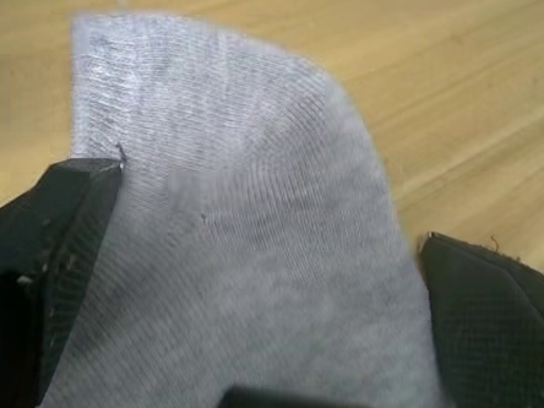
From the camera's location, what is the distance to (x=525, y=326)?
0.075 meters

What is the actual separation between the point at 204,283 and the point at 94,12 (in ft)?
0.252

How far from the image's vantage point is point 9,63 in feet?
0.375

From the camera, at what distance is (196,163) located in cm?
10.0

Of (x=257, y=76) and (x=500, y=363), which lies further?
(x=257, y=76)

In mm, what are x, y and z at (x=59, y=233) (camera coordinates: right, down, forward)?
(-30, 4, 66)

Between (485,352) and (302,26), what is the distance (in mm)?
100

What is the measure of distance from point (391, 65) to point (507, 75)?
0.119 ft

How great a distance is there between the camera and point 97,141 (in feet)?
0.326

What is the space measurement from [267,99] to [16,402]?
0.243 ft

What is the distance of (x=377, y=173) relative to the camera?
0.109 m

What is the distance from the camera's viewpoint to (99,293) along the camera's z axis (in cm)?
8.3

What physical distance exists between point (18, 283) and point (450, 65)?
129 mm

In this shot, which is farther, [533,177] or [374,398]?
[533,177]

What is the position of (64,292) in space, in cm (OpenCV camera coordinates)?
(-3.0, 1.3, 6.8)

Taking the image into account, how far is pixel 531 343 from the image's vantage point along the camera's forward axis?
7.3cm

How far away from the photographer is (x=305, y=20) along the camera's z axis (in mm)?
142

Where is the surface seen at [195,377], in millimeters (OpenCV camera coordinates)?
(-12, 28, 78)

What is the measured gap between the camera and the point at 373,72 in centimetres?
13.7

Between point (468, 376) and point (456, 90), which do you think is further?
point (456, 90)
